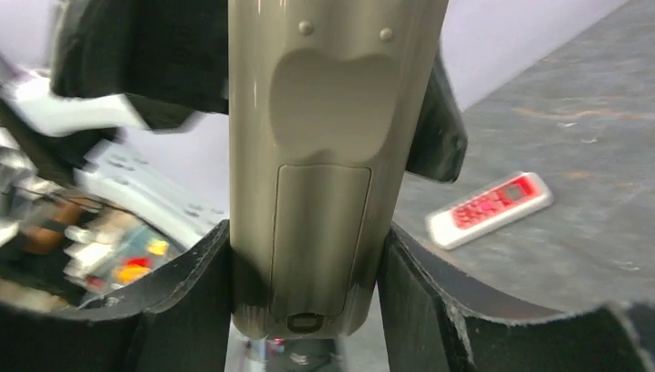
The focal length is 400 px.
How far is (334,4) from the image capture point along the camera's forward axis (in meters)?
0.083

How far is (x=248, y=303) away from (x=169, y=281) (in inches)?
1.82

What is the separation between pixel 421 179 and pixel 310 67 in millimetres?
552

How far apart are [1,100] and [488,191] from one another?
1.766 ft

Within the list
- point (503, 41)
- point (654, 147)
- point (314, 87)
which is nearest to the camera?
point (314, 87)

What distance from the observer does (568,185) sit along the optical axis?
1.479ft

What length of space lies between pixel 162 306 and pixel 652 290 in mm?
396

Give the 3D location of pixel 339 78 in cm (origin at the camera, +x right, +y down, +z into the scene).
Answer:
(0.3, -2.5, 9.2)

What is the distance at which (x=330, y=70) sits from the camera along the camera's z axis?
9.1 centimetres

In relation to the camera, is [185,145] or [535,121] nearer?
[535,121]

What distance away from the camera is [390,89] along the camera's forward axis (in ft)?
0.314

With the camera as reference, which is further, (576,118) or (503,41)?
(503,41)

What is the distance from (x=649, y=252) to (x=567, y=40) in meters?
0.439

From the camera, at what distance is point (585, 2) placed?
705 mm

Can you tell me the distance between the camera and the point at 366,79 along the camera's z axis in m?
0.093

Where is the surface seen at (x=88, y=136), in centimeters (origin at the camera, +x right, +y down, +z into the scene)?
(-26.9, -5.6, 43.1)

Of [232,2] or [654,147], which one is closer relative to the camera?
[232,2]

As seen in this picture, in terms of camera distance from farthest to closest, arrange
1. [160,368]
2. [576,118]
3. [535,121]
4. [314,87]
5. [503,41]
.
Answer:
[503,41]
[535,121]
[576,118]
[314,87]
[160,368]

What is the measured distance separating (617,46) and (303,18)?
66.4 centimetres

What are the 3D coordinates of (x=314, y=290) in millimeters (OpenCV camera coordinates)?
(-4, 33, 124)

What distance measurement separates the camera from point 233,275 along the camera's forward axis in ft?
0.408

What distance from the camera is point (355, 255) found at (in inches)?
4.73

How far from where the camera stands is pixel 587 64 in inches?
22.92
